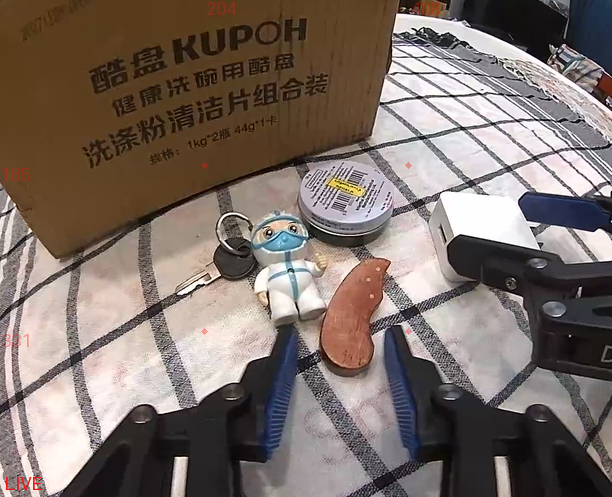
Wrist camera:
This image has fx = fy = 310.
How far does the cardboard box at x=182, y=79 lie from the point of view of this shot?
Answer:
About 4.7 inches.
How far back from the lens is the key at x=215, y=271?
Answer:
About 5.8 inches.
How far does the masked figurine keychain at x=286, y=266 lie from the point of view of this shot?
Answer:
About 5.1 inches.
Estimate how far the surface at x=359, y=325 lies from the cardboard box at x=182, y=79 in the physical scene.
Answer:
About 5.2 inches.
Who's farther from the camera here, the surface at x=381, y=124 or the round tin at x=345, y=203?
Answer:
The surface at x=381, y=124.
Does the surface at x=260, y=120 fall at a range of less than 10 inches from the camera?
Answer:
Yes.
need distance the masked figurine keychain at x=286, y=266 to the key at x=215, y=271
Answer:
About 1.6 inches.
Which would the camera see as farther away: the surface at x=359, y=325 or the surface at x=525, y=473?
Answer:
The surface at x=359, y=325.
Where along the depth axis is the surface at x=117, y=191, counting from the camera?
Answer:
About 5.6 inches.
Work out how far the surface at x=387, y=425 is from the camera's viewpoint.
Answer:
About 4.2 inches.
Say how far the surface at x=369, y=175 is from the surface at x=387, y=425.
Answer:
About 4.9 inches.
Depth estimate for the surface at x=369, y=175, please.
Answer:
About 6.4 inches.
